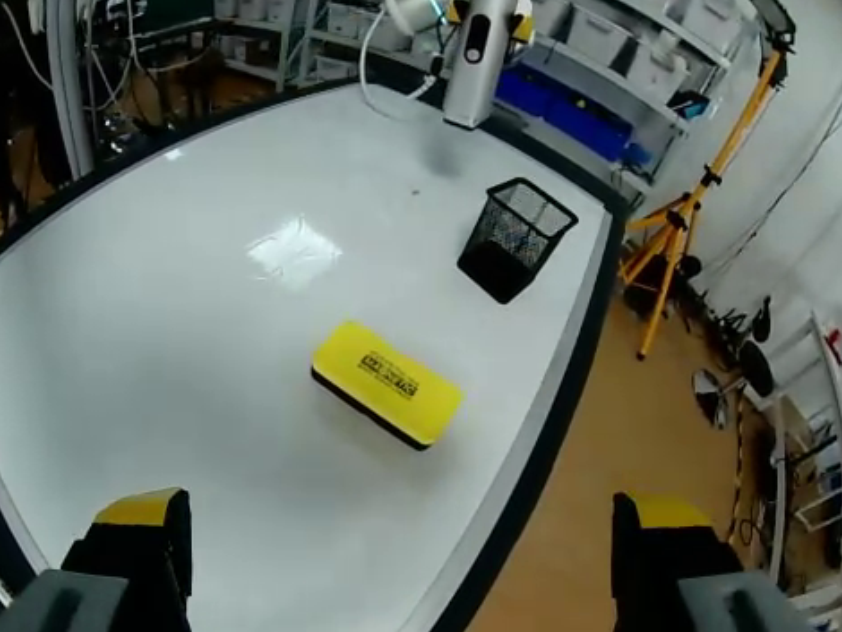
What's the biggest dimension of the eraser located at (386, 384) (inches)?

around 4.3 in

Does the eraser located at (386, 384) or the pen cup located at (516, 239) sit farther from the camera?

The pen cup lies farther out.

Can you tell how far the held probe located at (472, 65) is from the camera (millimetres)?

About 309 mm from the camera.

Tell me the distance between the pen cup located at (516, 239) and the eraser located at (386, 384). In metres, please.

It's about 0.182 m.

